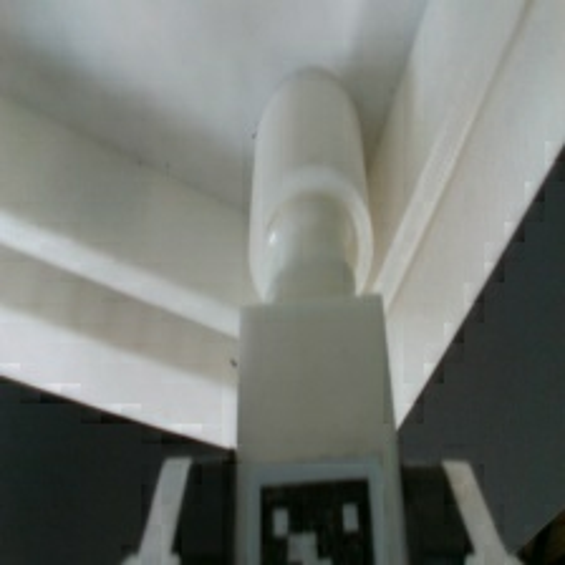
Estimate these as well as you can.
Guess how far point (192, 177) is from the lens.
About 5.1 in.
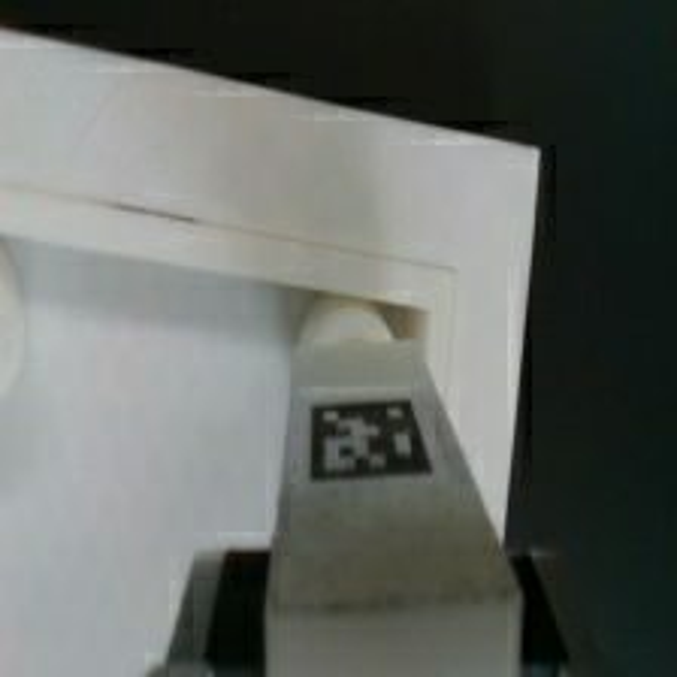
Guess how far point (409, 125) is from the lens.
About 5.0 in.
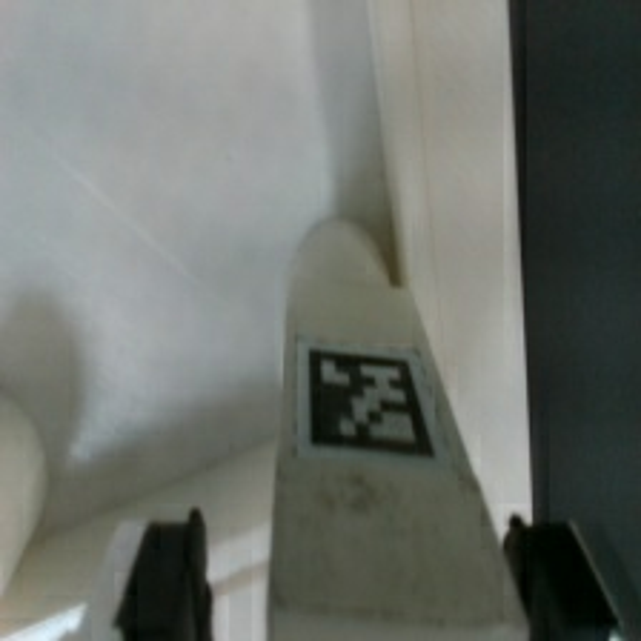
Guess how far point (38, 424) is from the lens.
About 5.7 in.
